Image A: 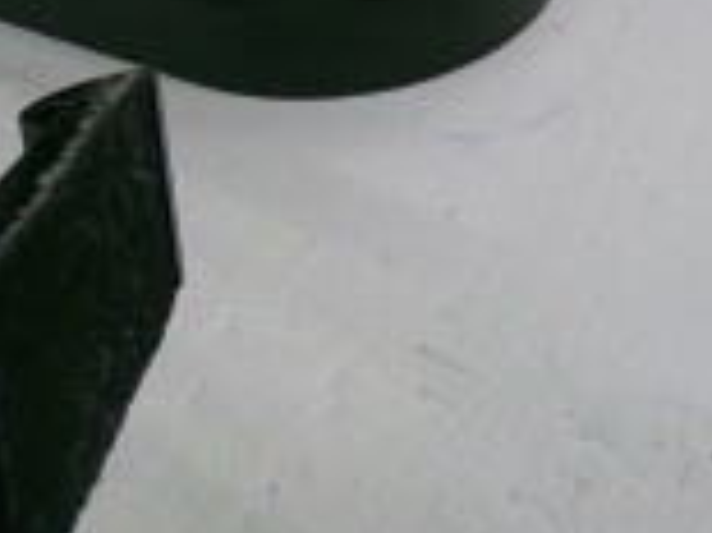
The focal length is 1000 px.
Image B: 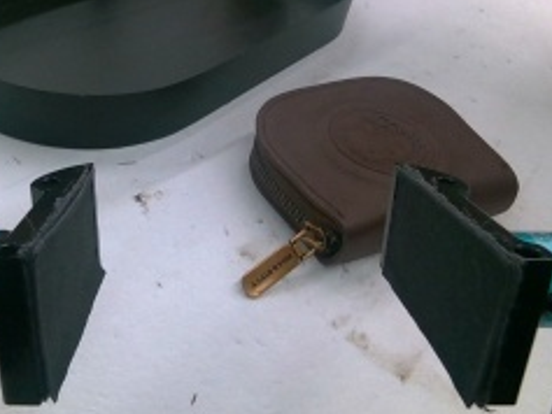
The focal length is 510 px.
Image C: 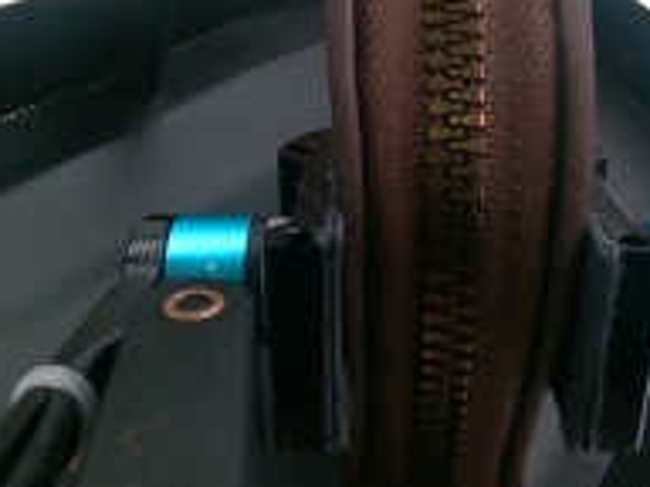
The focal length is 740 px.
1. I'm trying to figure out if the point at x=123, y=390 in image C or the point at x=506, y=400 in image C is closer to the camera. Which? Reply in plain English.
Looking at the point at x=123, y=390 in image C and the point at x=506, y=400 in image C, the camera sits closer to the point at x=123, y=390 in image C.
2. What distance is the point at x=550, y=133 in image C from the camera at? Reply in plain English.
The point at x=550, y=133 in image C sits 0.080m from the camera.
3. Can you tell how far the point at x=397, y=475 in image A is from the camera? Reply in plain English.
The point at x=397, y=475 in image A sits 0.195m from the camera.
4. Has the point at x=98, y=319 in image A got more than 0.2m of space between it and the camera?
No.
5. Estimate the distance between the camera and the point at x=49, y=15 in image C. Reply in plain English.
The point at x=49, y=15 in image C lies at roughly 0.161m from the camera.
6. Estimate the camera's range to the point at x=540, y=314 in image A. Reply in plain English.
Seen from the camera, the point at x=540, y=314 in image A lies at a depth of 0.218m.
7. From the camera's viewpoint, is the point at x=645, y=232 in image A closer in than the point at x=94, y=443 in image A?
No.
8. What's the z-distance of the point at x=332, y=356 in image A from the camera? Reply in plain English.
From where the picture was taken, the point at x=332, y=356 in image A is about 0.216m away.
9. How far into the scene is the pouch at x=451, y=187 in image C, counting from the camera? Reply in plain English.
The camera depth at the pouch at x=451, y=187 in image C is 0.080m.
